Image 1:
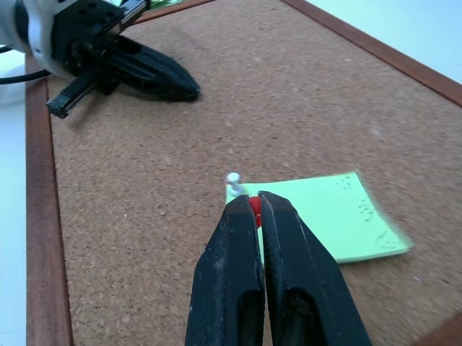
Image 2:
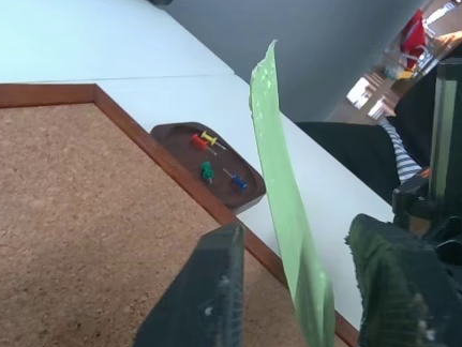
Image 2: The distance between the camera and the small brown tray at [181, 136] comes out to 341 millimetres.
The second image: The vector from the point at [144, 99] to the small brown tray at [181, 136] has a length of 68 millimetres.
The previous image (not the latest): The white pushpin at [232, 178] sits 152 millimetres from the camera.
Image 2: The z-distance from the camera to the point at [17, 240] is 177 millimetres.
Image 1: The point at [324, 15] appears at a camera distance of 288 millimetres.
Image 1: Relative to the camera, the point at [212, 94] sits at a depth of 224 millimetres.
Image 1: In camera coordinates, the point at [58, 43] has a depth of 199 millimetres.
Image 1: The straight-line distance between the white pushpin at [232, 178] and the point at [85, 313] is 95 millimetres.
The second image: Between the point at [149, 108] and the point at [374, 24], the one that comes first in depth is the point at [149, 108].
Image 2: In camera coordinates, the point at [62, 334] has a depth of 156 millimetres.
